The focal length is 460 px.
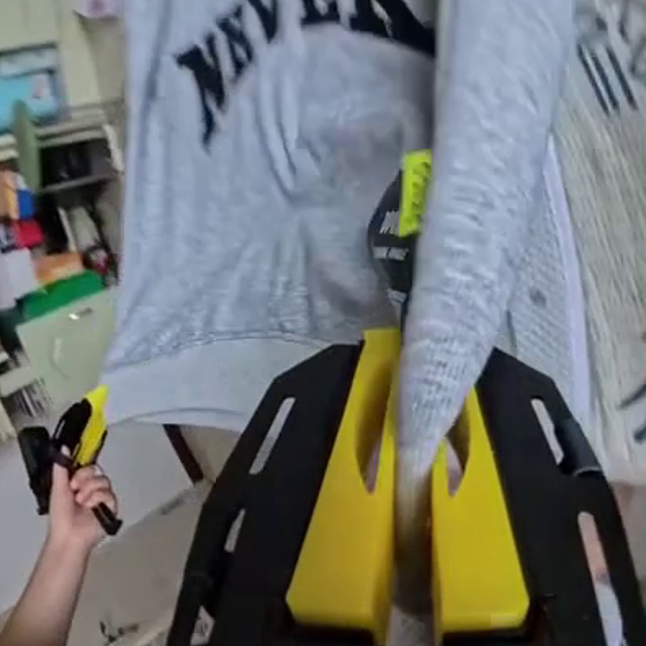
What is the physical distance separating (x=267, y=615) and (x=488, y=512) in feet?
0.124

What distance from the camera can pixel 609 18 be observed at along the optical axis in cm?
12.4

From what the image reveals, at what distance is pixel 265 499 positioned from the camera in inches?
2.98

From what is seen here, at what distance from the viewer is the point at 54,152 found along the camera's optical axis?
5.504 ft

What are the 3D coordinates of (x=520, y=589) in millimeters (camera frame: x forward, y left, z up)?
(55, -27, -39)

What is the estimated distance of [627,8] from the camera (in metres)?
0.118

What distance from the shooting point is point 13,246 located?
188.6 centimetres

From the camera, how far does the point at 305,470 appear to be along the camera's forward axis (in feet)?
0.262

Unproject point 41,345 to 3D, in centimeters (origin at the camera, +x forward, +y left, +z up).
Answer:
(172.9, 115.7, -8.0)

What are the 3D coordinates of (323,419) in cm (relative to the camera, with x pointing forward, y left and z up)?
(9.0, 0.0, -1.9)

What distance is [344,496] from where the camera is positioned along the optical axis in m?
0.074

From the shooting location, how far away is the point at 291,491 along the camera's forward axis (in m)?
0.077

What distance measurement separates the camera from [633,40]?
0.398 ft
